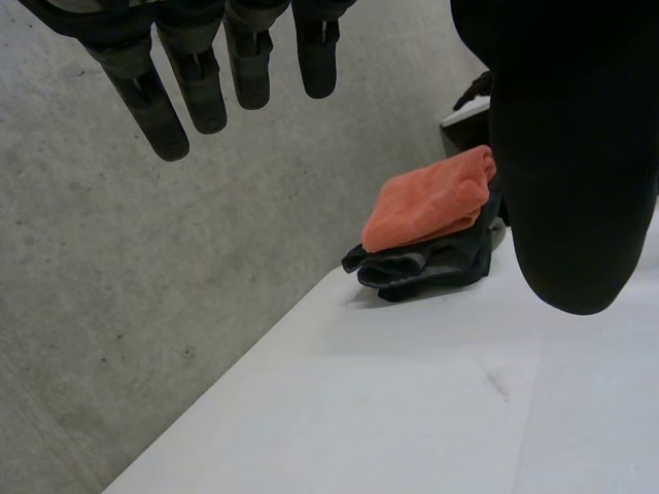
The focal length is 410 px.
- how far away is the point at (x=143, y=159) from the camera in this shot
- 70.7 centimetres.
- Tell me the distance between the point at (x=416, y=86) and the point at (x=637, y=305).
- 137.1 centimetres.
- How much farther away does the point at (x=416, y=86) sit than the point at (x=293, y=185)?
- 61.5 centimetres.
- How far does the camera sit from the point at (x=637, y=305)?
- 42.0 centimetres.
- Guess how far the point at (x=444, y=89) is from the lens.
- 181.7 centimetres.
